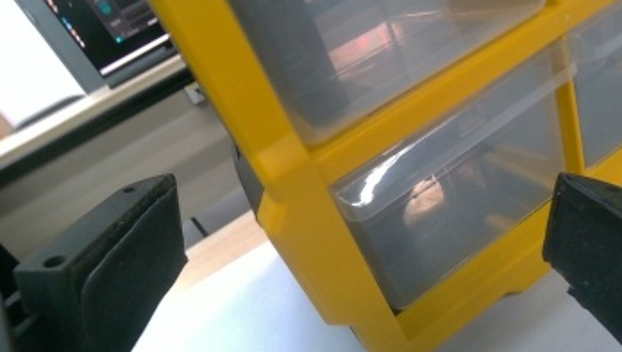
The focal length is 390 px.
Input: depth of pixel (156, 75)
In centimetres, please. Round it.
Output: 128 centimetres.
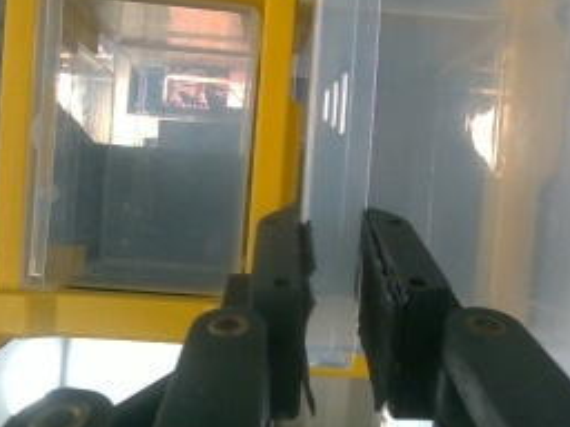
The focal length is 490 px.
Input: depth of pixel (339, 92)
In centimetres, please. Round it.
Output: 9 centimetres.
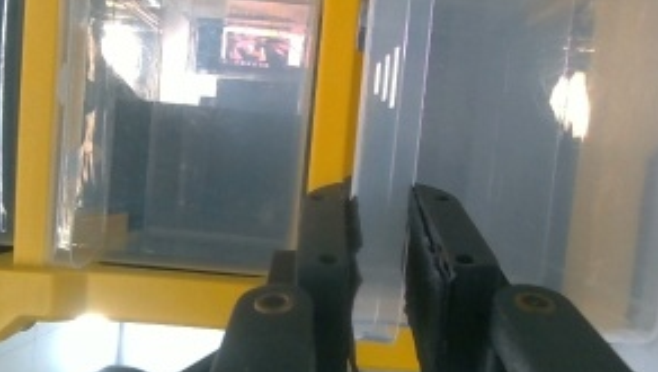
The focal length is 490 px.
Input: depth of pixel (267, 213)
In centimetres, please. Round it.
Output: 17 centimetres.
